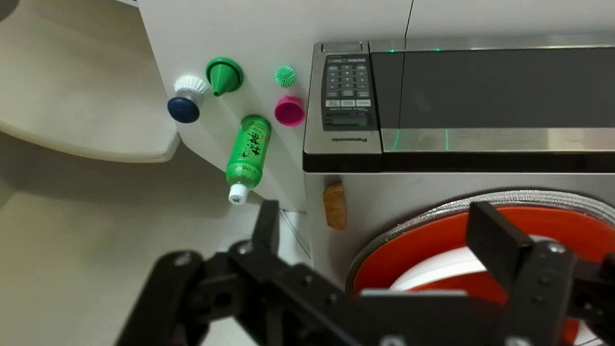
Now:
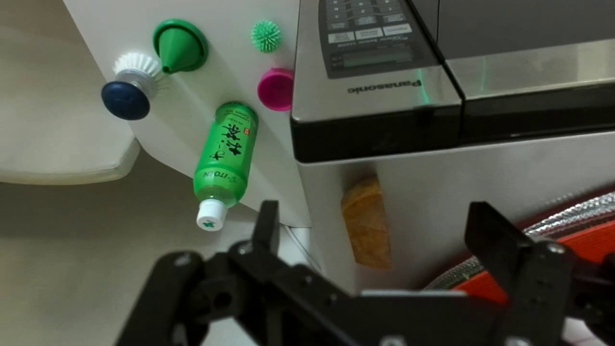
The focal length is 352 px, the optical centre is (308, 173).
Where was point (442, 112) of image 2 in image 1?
[373, 156]
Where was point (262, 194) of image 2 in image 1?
[267, 183]
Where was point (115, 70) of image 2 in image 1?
[175, 86]
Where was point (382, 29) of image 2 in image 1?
[355, 101]
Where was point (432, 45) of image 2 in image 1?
[377, 117]
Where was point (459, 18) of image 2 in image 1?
[396, 101]
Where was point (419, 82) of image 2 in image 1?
[365, 140]
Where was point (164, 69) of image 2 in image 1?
[215, 93]
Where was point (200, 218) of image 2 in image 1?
[231, 195]
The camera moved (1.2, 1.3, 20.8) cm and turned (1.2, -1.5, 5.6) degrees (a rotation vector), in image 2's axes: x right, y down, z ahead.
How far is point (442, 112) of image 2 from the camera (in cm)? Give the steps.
Same point in image 1: (373, 156)
Lens distortion: small
With the camera's turn undone = (373, 156) rotated by (-1.2, 1.5, -5.6) degrees = (381, 157)
Parallax in x = 381 - 442 = -61 px
Pixels from centre = 381 - 308 = 73 px
Depth = (focal length * move right - pixels from centre * move ahead) / parallax = (352 * 1.2 - 73 * 20.8) / (-61) = (422.4 - 1518.4) / (-61) = -1096 / (-61) = 18.0 cm
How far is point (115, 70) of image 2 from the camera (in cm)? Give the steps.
Same point in image 1: (175, 86)
Lens distortion: small
With the camera's turn undone = (175, 86) rotated by (-1.2, 1.5, -5.6) degrees = (179, 107)
Parallax in x = 179 - 115 = 64 px
Pixels from centre = 179 - 308 = -129 px
Depth = (focal length * move right - pixels from centre * move ahead) / parallax = (352 * 1.2 - (-129) * 20.8) / 64 = (422.4 - (-2683.2)) / 64 = 3105.6 / 64 = 48.5 cm
